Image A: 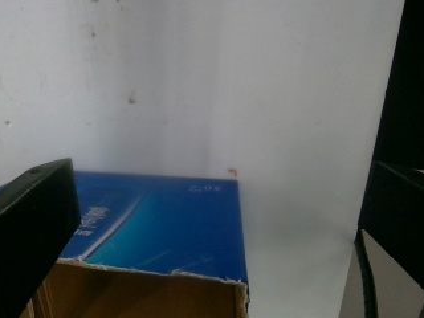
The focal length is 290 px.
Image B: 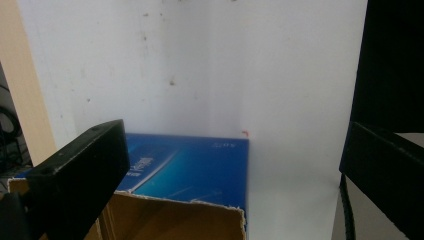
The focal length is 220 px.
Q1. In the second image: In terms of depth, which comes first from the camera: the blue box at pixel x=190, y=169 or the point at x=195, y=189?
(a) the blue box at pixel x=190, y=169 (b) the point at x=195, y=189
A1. (b) the point at x=195, y=189

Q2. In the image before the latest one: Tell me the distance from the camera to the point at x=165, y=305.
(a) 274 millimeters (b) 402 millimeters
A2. (a) 274 millimeters

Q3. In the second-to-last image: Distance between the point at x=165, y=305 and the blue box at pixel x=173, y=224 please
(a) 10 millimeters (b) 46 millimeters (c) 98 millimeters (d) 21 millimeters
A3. (c) 98 millimeters

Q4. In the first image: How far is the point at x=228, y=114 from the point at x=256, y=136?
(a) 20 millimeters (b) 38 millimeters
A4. (b) 38 millimeters

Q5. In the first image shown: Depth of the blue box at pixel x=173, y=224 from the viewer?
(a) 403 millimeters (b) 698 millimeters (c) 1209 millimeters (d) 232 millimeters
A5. (d) 232 millimeters

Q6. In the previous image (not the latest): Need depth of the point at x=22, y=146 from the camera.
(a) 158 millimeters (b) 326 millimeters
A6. (b) 326 millimeters

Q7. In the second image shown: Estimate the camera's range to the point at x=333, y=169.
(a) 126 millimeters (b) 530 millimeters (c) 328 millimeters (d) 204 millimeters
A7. (c) 328 millimeters

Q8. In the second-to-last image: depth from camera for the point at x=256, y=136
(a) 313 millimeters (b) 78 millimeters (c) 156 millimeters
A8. (a) 313 millimeters

